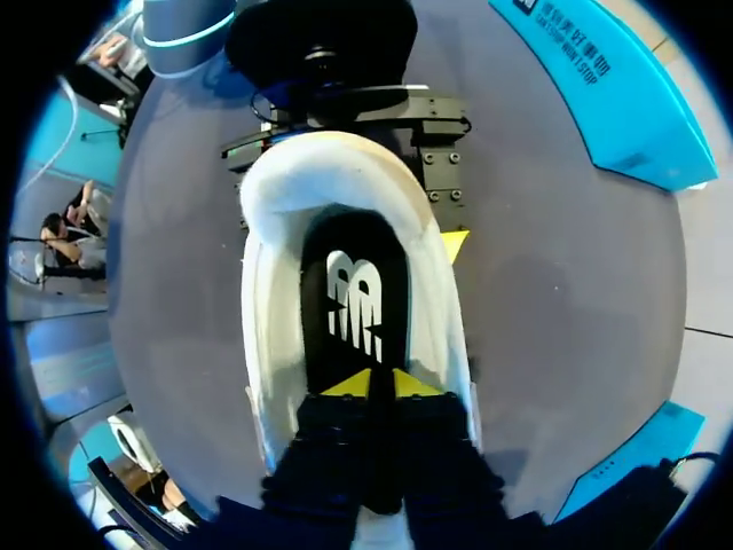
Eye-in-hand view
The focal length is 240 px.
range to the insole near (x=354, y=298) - 123 millimeters
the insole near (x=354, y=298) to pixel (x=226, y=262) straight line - 122 millimeters
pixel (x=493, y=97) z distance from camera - 160 millimeters
